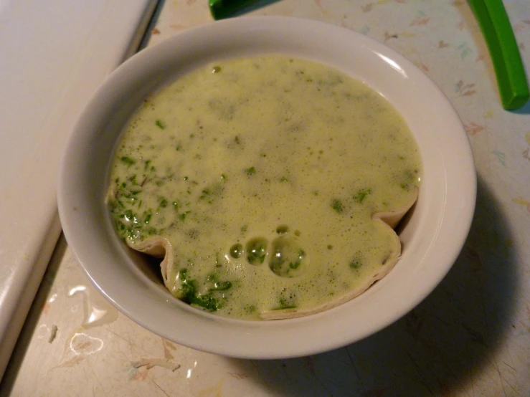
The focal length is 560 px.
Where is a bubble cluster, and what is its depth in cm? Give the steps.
Pixel: (275, 253)
Edge pixels: (230, 247), (308, 257)
Apparent span = √((308 - 230)² + (257 - 247)²) = 79 px
Actual span ≈ 2.9 cm
Distance = focal length · actual span / apparent span = 560 · 2.9 / 79 = 20.6 cm
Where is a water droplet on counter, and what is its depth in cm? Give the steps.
Pixel: (93, 307)
Edge pixels: (73, 287), (109, 323)
Apparent span = √((109 - 73)² + (323 - 287)²) = 51 px
Actual span ≈ 2.3 cm
Distance = focal length · actual span / apparent span = 560 · 2.3 / 51 = 25.3 cm
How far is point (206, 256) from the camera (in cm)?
21.0
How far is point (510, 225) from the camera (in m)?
0.255
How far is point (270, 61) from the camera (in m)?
0.250
